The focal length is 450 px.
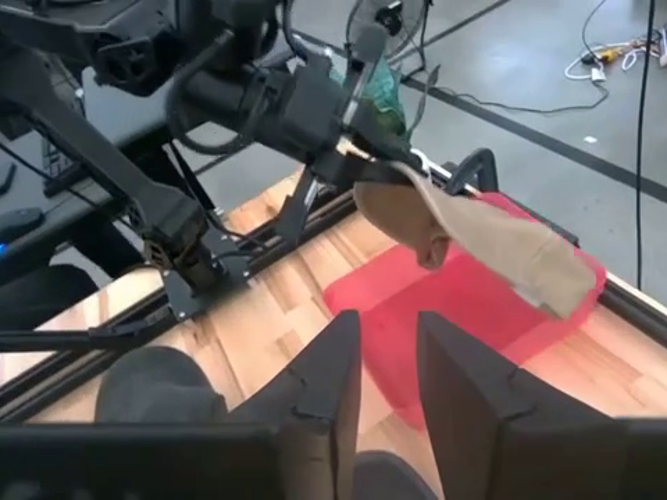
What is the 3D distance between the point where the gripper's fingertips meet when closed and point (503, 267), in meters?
0.28

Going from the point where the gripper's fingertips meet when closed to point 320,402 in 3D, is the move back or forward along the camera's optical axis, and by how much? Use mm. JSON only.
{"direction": "back", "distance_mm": 46}

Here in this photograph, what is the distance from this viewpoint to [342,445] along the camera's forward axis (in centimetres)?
6.9

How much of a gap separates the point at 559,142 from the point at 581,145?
95mm

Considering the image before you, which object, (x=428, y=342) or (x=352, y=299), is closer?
(x=428, y=342)

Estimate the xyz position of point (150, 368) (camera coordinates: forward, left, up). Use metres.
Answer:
(0.570, 0.229, -0.149)

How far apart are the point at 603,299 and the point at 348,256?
0.33 metres

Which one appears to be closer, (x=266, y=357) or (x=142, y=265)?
(x=266, y=357)

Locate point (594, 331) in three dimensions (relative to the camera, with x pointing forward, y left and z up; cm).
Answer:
(46.6, -27.6, -8.6)

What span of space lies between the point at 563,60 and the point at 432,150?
0.94 meters

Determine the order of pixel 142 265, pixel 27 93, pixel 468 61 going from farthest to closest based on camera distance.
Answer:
pixel 468 61 → pixel 142 265 → pixel 27 93

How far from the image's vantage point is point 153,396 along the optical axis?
0.52 metres

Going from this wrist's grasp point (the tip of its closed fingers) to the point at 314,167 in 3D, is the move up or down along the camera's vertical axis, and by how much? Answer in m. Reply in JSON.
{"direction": "up", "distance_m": 0.082}

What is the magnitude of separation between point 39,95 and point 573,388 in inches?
25.01

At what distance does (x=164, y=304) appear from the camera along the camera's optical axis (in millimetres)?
690

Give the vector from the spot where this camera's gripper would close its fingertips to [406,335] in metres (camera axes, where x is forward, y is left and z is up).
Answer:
(0.424, -0.073, -0.082)

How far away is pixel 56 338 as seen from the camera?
1.955ft

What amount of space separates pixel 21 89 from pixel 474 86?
243.6cm

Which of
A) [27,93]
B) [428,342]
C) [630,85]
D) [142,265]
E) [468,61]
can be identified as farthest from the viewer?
[468,61]

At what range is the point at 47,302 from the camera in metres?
0.86

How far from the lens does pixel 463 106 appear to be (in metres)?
2.42

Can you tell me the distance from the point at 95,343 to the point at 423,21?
289.7 centimetres

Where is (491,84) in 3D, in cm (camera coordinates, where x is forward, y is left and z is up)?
(247.9, -87.9, 92.5)

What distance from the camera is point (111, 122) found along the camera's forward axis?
2.948 feet

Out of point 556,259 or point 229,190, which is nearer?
point 556,259

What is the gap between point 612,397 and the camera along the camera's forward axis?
41.6 cm

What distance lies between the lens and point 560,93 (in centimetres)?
220.7
